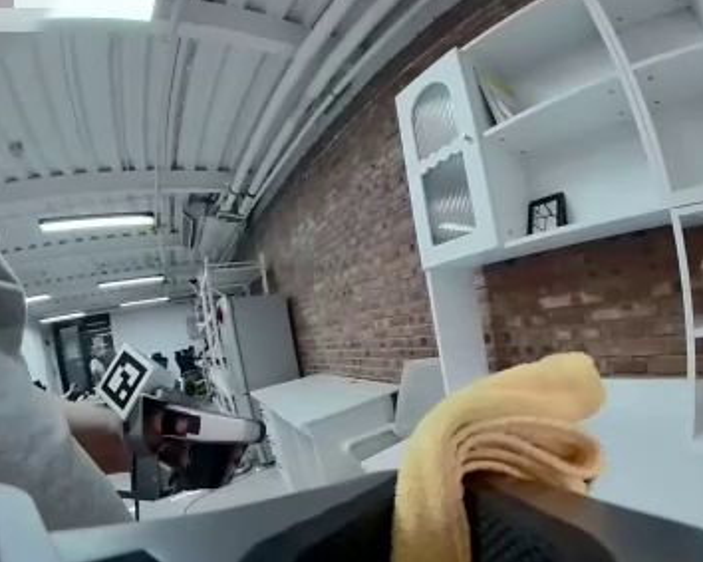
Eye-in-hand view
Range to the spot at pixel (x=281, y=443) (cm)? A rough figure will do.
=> 170
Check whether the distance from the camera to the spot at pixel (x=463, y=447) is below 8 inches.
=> yes
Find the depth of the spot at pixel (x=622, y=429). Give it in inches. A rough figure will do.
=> 18
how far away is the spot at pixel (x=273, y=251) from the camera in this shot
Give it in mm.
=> 3203
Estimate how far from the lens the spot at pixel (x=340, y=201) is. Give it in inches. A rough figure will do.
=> 79
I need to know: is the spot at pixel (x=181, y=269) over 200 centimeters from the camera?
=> yes
